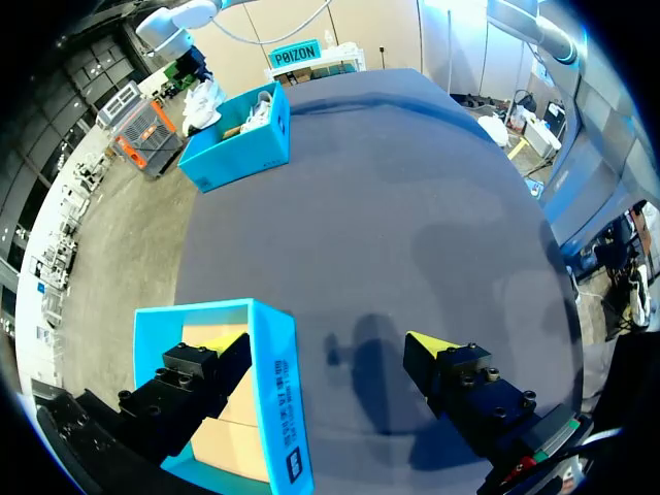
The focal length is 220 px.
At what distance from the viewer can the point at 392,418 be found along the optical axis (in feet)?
0.89

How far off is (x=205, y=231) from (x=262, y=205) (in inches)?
7.08

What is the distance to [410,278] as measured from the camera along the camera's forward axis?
366mm

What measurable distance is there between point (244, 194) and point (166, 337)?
41.4 cm

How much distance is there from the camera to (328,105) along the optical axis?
0.67 metres

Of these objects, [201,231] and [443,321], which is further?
[201,231]

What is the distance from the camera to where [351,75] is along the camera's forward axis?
795mm

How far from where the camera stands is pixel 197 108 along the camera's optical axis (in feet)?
1.32

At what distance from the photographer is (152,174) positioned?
2.26 metres

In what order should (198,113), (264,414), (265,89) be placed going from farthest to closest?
(265,89) > (198,113) > (264,414)

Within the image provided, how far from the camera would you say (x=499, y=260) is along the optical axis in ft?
1.10

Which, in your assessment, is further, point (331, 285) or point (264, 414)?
point (331, 285)

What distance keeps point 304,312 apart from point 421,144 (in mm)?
511

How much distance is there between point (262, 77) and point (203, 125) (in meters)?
2.24

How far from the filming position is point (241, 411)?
311mm

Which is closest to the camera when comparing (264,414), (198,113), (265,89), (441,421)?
(264,414)

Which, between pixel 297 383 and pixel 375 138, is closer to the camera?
pixel 297 383

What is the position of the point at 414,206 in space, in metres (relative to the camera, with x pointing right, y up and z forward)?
(0.180, 0.096, 0.425)

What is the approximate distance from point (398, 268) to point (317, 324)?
17.6cm

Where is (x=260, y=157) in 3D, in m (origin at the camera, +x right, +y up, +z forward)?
(-0.181, 0.256, 0.525)

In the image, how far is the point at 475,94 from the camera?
1.63m

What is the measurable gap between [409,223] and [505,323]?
0.28 meters

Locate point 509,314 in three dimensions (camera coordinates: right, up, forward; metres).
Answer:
(0.340, -0.115, 0.290)
